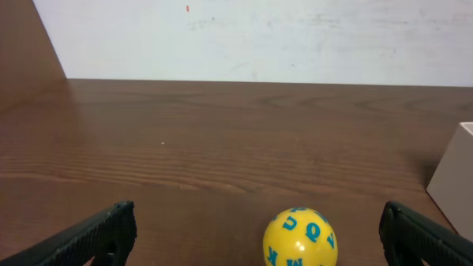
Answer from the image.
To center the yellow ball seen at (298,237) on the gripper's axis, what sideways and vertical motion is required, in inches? 1.4 in to the right, 3.8 in down
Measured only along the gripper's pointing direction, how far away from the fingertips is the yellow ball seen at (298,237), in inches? 2.8 in
